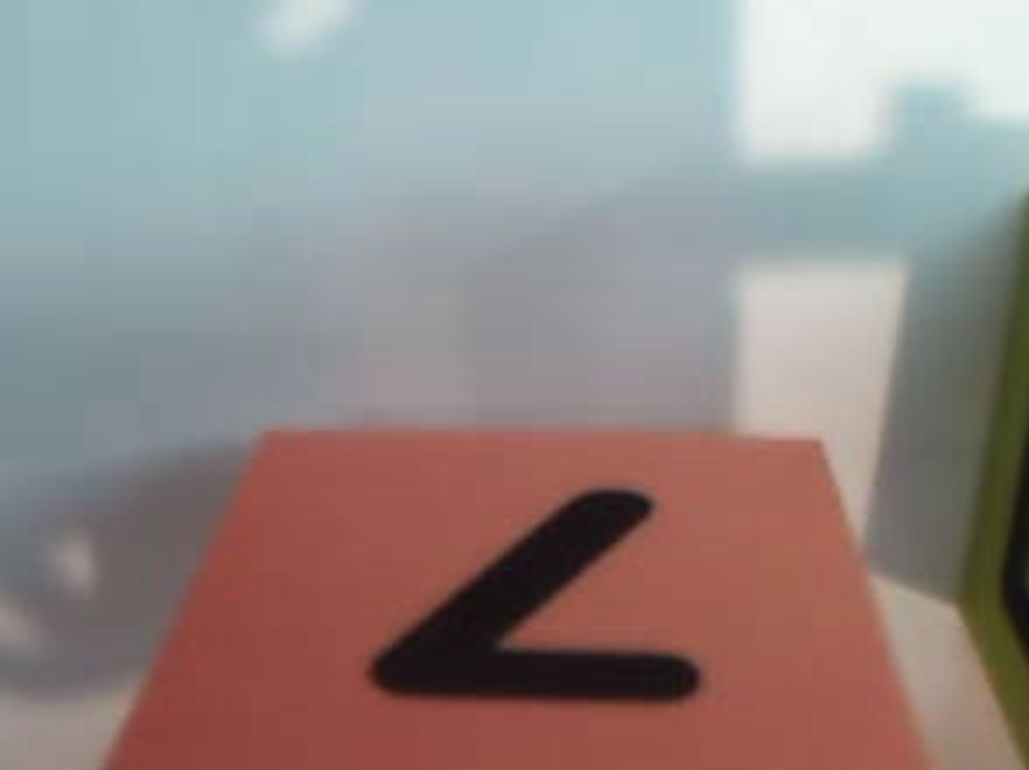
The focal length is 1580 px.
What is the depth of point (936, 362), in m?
0.166
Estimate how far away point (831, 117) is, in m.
0.155
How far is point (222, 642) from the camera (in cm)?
10.1
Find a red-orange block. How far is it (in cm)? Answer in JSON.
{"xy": [523, 740], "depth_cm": 9.2}
